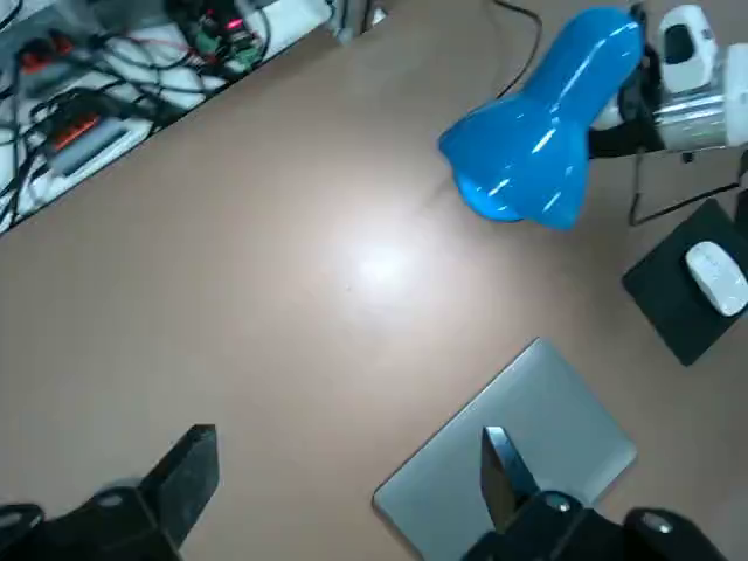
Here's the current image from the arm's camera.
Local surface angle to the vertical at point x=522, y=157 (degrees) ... 72
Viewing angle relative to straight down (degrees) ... 10
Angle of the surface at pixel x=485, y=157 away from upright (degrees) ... 47
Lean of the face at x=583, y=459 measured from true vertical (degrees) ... 89
